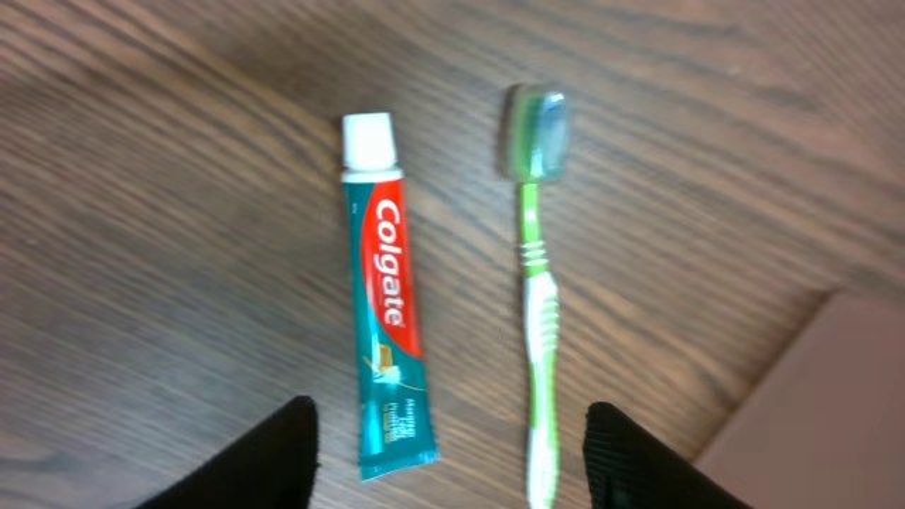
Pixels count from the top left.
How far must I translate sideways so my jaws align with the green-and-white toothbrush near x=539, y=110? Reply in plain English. It comes to 0.031 m right.
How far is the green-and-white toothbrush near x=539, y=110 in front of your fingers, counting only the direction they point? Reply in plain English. The green-and-white toothbrush near x=539, y=110: 0.098 m.
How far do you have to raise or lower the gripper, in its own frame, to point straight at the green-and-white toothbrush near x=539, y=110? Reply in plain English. Move 0.047 m up.
